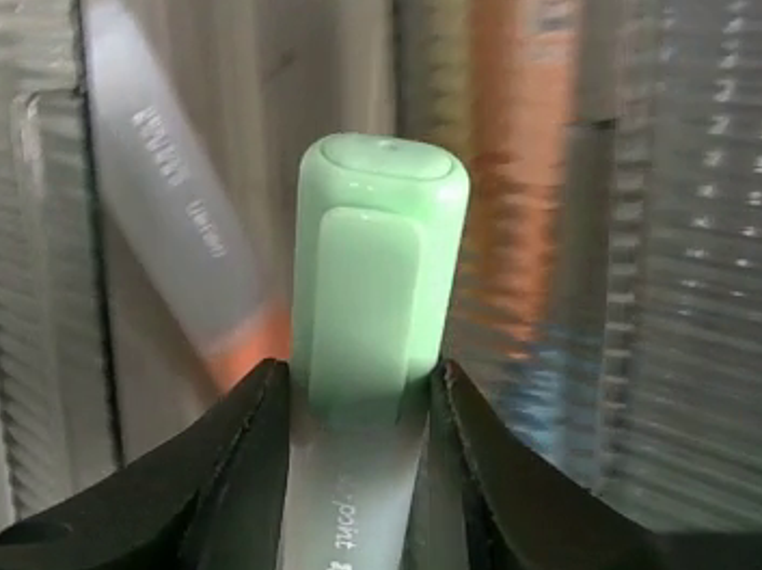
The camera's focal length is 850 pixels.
Right now, the pale green marker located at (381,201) is 4 centimetres from the gripper tips.
